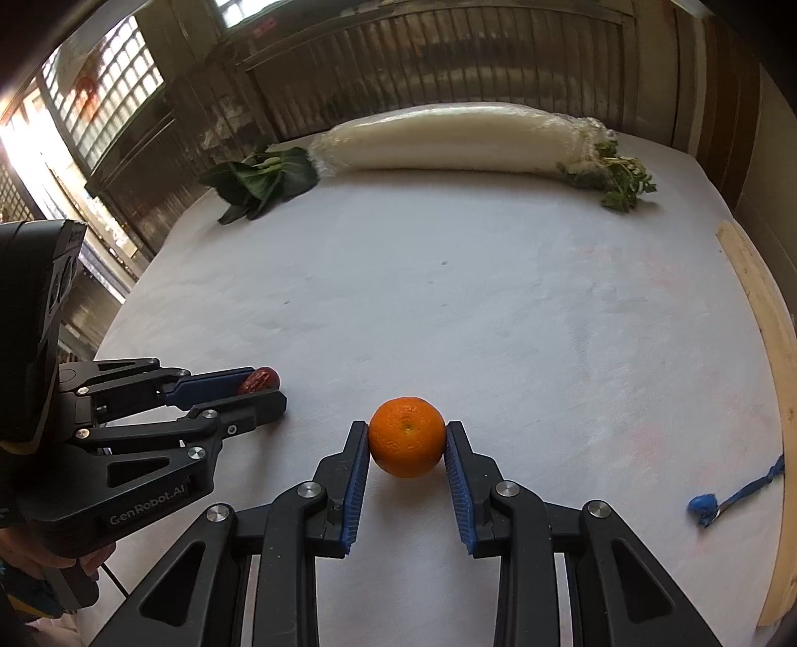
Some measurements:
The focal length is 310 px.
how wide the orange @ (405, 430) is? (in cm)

2.9 centimeters

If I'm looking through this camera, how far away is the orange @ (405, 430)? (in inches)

4.3 inches

